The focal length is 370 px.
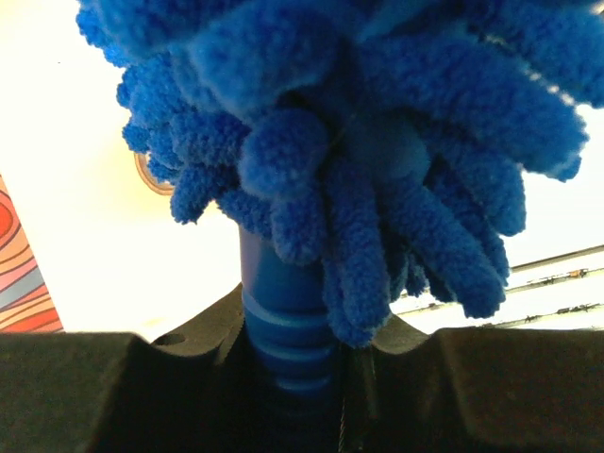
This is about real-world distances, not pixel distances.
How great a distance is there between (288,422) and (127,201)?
1.465ft

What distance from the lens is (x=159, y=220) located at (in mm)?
457

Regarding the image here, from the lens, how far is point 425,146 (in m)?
0.063

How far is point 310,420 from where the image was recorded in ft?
0.301

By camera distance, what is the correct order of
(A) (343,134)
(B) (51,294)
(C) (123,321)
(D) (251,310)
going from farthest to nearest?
(B) (51,294), (C) (123,321), (D) (251,310), (A) (343,134)

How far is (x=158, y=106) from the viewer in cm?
6.4

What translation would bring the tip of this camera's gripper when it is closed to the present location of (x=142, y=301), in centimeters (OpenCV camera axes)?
(-21.1, 8.3, 34.5)

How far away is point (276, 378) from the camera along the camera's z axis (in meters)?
0.088

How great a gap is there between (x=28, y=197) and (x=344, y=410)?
619 millimetres

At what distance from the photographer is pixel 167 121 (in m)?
0.065

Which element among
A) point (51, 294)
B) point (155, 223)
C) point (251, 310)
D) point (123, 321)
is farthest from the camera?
point (51, 294)

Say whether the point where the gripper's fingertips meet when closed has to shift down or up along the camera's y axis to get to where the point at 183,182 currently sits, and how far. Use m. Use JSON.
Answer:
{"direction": "up", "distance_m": 0.026}

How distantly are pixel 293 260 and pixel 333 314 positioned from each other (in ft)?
0.052

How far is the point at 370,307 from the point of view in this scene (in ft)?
0.200

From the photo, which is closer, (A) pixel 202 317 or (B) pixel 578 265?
(A) pixel 202 317

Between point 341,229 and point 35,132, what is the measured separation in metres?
0.606

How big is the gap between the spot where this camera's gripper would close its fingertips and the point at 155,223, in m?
0.362

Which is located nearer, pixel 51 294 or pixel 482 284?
pixel 482 284

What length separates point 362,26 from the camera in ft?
0.174

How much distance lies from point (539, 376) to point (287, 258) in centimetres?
3.8

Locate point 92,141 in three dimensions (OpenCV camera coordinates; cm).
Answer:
(-27.1, -11.0, 47.6)

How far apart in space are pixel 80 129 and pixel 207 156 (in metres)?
0.513

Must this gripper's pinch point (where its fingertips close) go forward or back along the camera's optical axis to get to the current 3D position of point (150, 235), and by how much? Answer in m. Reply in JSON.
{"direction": "forward", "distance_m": 0.318}

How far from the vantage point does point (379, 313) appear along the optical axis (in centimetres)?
6.1

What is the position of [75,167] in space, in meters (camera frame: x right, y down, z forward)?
(-0.306, -0.079, 0.496)

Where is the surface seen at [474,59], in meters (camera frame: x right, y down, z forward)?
(0.025, -0.024, 0.054)
